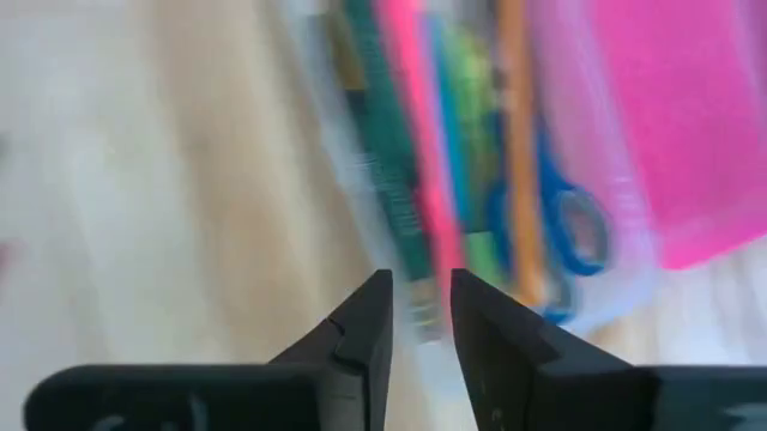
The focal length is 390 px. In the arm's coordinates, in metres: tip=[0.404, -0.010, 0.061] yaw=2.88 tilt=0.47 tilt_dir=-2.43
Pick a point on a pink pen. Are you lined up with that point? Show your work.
Pink pen: pixel (403, 31)
Going straight down, the gripper lands at: (363, 262)
Gap right in the picture ≈ 0.013 m
Gap up in the picture ≈ 0.103 m
Picture right, in the arm's axes = (cos(yaw), sin(yaw)) = (cos(2.88), sin(2.88)) = (-0.966, 0.259)
Picture up, in the arm's axes = (-sin(yaw), cos(yaw)) = (-0.259, -0.966)
Move = gap right × picture right + gap up × picture up = 0.013 × (-0.966, 0.259) + 0.103 × (-0.259, -0.966) = (-0.039, -0.096) m
New position = tip + move = (0.404, -0.010) + (-0.039, -0.096) = (0.365, -0.106) m
Distance to move = √((-0.039)² + (-0.096)²) = 0.104 m
Lined up (within 0.02 m)? 0.104 ≥ 0.02, so no
